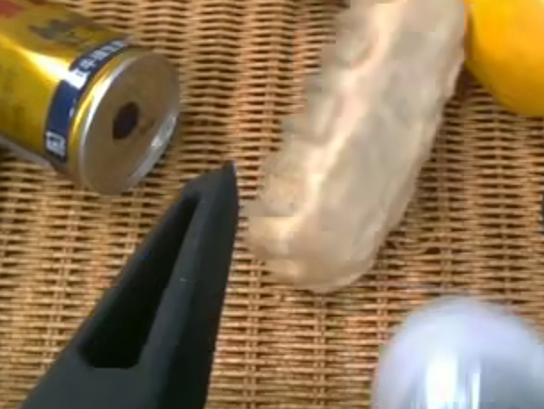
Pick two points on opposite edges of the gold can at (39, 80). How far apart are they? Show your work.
True span ≈ 6.3 cm
Edge pixels: (7, 146), (74, 12)
Span in pixels = √((74 - 7)² + (146 - 12)²) = 150 px
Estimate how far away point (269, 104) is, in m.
0.294
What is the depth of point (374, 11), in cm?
25.6
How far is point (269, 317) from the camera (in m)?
0.254
